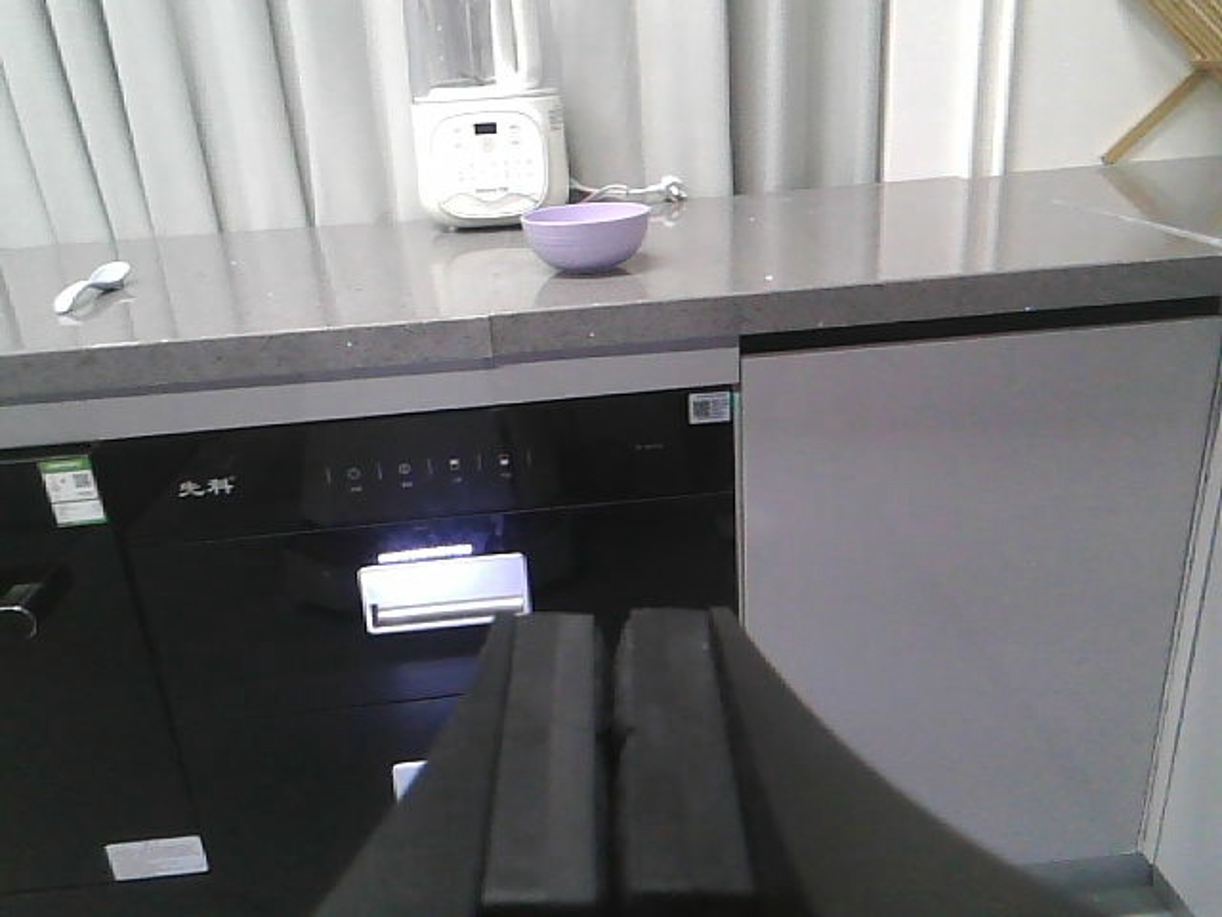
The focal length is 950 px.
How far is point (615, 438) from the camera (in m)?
0.904
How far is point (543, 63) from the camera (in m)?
1.246
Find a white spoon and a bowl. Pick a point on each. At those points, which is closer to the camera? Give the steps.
White spoon: pixel (107, 277), depth ≈ 104.4 cm
Bowl: pixel (596, 237), depth ≈ 92.6 cm
Comparison: 92.6 < 104.4
Answer: bowl
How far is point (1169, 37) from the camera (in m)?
1.421
